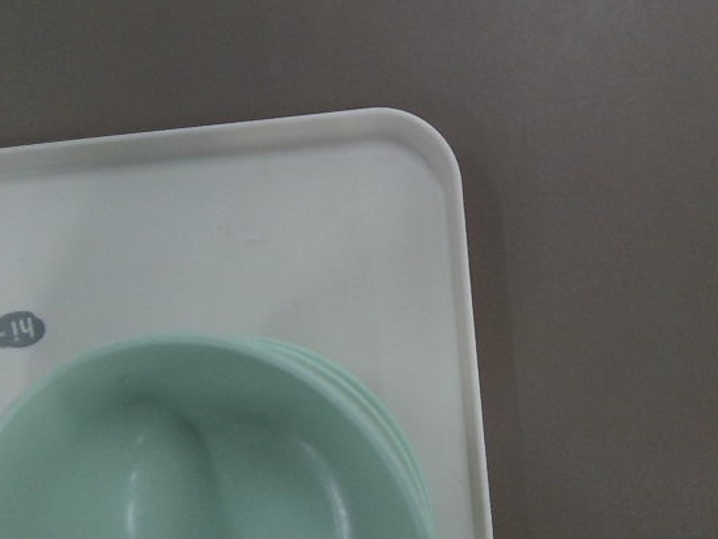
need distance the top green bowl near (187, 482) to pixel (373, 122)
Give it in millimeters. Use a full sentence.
In the real scene, the top green bowl near (187, 482) and pixel (373, 122) are separated by 160 millimeters, point to point.
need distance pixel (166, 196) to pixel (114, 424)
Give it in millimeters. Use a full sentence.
In the real scene, pixel (166, 196) and pixel (114, 424) are separated by 101 millimeters, point to point.
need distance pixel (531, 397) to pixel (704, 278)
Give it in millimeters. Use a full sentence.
In the real scene, pixel (531, 397) and pixel (704, 278) are separated by 85 millimeters, point to point.
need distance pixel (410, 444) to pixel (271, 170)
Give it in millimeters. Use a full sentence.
In the real scene, pixel (410, 444) and pixel (271, 170) are separated by 130 millimeters, point to point.
